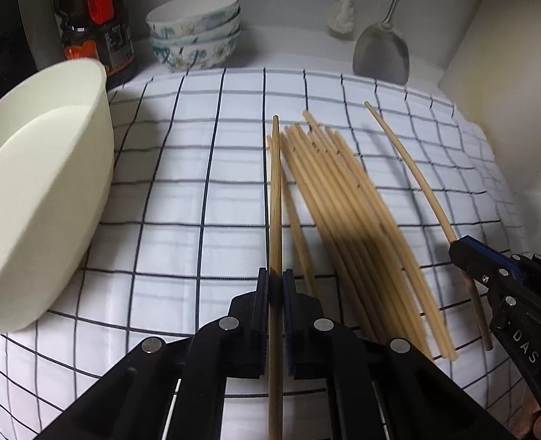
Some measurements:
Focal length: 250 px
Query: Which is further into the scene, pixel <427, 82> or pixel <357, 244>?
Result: pixel <427, 82>
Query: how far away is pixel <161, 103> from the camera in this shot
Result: around 22.9 centimetres
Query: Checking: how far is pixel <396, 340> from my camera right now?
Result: around 6.7 centimetres
